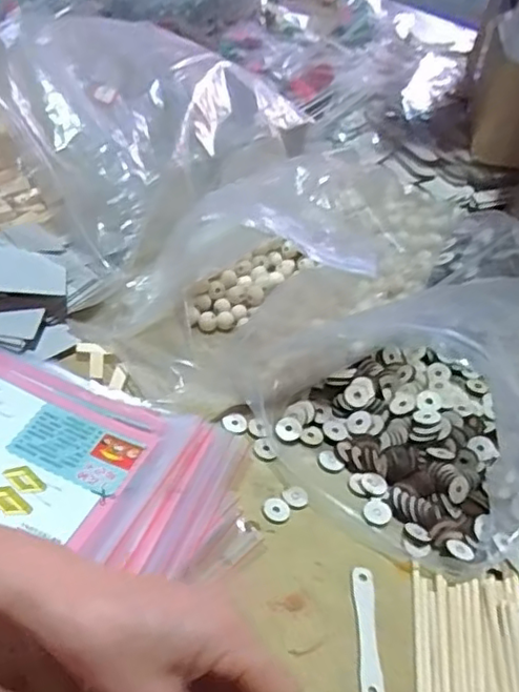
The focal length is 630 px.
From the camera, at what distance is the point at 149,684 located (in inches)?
10.01

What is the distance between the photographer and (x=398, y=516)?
0.470 meters

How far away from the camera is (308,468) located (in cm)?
49.2

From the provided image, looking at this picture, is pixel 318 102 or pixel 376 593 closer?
pixel 376 593

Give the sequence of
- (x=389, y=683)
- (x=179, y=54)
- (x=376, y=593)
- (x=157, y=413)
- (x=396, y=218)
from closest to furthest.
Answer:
(x=389, y=683) → (x=376, y=593) → (x=157, y=413) → (x=396, y=218) → (x=179, y=54)

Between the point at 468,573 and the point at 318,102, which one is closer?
the point at 468,573

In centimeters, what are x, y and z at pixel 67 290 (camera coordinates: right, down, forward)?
(-16.2, -4.3, 53.8)

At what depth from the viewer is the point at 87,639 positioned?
25.1 centimetres

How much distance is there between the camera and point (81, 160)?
53.8 cm

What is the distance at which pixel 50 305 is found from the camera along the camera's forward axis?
521mm

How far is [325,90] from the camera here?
0.894 m

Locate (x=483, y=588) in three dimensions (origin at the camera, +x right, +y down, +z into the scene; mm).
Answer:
(148, 164, 429)

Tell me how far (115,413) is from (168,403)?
4.1 centimetres

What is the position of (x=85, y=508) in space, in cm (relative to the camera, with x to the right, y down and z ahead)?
(-11.5, 10.8, 39.9)

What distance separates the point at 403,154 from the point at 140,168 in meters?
0.352

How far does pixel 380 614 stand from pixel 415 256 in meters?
0.339

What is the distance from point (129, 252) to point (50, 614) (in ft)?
1.156

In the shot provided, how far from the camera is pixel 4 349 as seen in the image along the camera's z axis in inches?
19.44

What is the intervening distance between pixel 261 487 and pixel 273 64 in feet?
2.201

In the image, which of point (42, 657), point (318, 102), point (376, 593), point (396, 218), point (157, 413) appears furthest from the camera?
point (318, 102)

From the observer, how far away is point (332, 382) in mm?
537

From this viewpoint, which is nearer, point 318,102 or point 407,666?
point 407,666

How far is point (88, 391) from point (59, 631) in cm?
25.3
